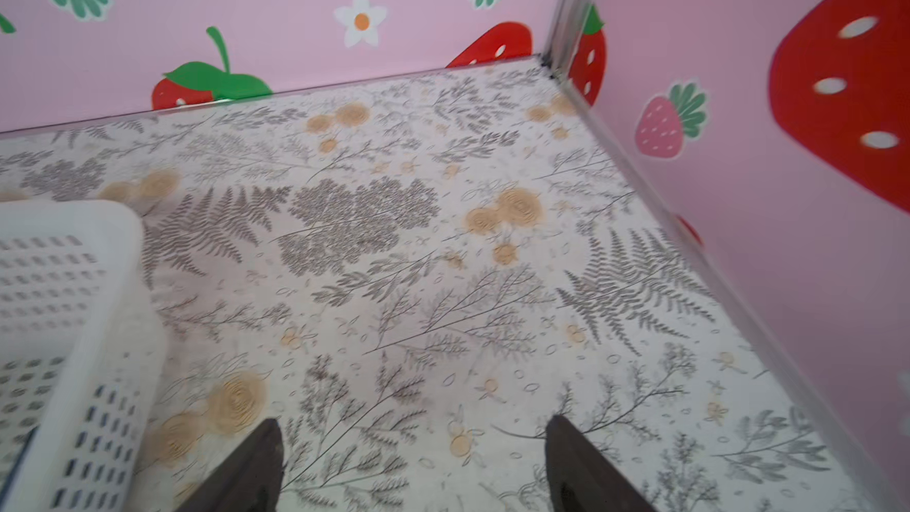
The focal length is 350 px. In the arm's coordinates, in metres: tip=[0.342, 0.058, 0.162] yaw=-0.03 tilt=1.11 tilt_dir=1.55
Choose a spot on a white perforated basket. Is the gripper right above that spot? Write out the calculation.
White perforated basket: pixel (47, 337)
Going straight down, the gripper lands at: (414, 485)
Offset right in the picture ~ -0.280 m
Offset up in the picture ~ 0.090 m
Picture right, in the arm's axes = (cos(yaw), sin(yaw)) = (cos(-0.03), sin(-0.03)) = (1.000, -0.030)
Picture up, in the arm's axes = (-sin(yaw), cos(yaw)) = (0.030, 1.000)
Move = offset right * picture right + offset up * picture up = -0.280 * (1.000, -0.030) + 0.090 * (0.030, 1.000) = (-0.277, 0.098) m
Goal = tip + move = (0.342, 0.058) + (-0.277, 0.098) = (0.065, 0.156) m
Length of the move = sqrt((-0.277)**2 + 0.098**2) = 0.294 m
Lined up (within 0.02 m)? 0.294 >= 0.02, so no
